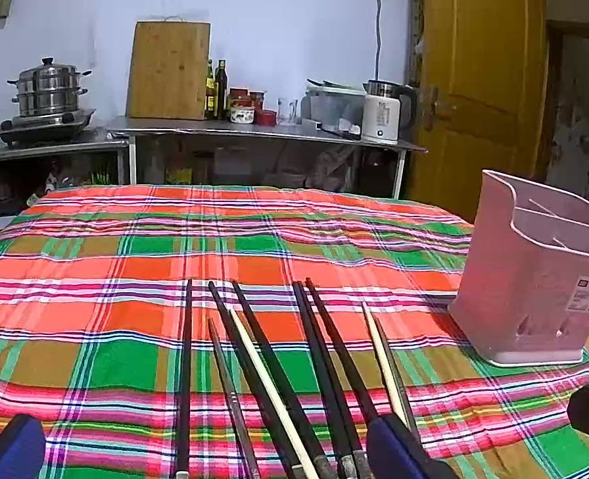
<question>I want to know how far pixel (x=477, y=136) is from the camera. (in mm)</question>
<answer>Approximately 1724 mm.</answer>
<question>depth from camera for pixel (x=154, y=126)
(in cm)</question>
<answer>Approximately 128.4 cm.</answer>
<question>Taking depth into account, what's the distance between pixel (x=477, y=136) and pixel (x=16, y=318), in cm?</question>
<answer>Approximately 190.7 cm.</answer>
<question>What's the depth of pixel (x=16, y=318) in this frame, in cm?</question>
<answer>Approximately 25.8 cm.</answer>
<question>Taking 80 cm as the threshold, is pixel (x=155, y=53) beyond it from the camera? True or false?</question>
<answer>True.</answer>
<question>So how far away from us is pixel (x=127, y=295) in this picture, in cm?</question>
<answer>Approximately 31.2 cm.</answer>
